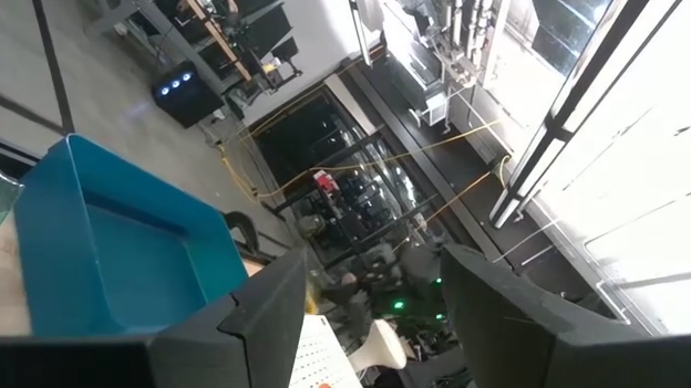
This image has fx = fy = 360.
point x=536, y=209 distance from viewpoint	4.07 meters
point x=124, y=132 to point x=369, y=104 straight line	3.20 meters
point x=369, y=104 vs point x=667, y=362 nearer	Point x=667, y=362
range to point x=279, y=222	4.83 meters
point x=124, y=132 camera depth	2.53 meters
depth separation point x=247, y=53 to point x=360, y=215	0.83 meters
